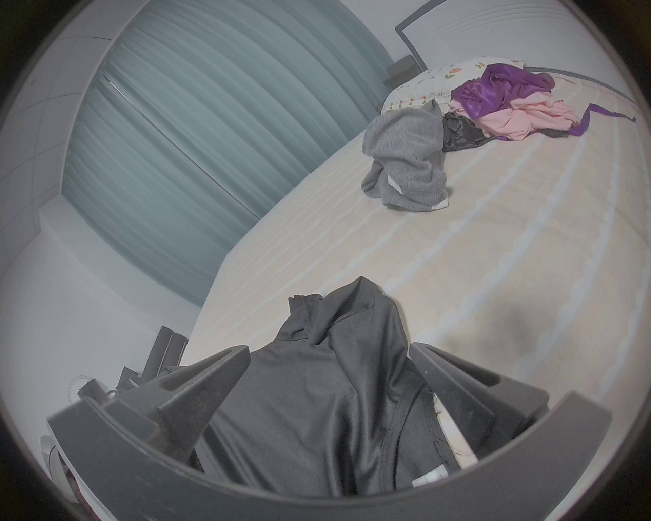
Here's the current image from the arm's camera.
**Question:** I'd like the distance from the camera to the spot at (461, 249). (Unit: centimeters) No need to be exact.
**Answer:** 17 centimeters.

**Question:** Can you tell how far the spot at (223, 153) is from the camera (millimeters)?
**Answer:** 1106 millimeters.

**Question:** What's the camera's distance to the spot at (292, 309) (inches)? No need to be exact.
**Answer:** 11 inches.

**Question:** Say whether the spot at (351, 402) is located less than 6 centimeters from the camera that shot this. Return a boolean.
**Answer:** False

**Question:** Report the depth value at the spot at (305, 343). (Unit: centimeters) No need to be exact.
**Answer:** 22 centimeters.

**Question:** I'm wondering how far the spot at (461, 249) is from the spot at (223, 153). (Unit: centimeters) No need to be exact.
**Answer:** 155 centimeters.

